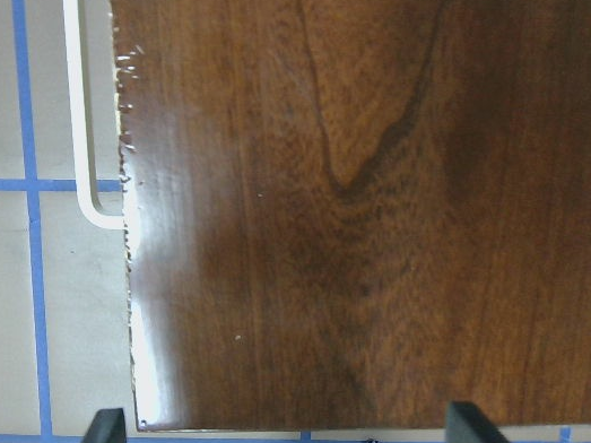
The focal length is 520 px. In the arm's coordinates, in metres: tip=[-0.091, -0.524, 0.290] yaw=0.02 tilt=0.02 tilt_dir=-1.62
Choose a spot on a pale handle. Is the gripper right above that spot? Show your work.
Pale handle: at (78, 102)
Spot straight below the gripper: (269, 328)
Error right in the image ≈ -0.099 m
Error up in the image ≈ 0.111 m
Image right, in the arm's axes = (cos(yaw), sin(yaw)) = (cos(0.02), sin(0.02)) = (1.000, 0.020)
Image up, in the arm's axes = (-sin(yaw), cos(yaw)) = (-0.020, 1.000)
Move = error right · image right + error up · image up = -0.099 · (1.000, 0.020) + 0.111 · (-0.020, 1.000) = (-0.101, 0.109) m
Goal = tip + move = (-0.091, -0.524) + (-0.101, 0.109) = (-0.192, -0.415) m
Length of the move = √((-0.101)² + 0.109²) = 0.149 m
Lined up (within 0.02 m)? 0.149 ≥ 0.02, so no
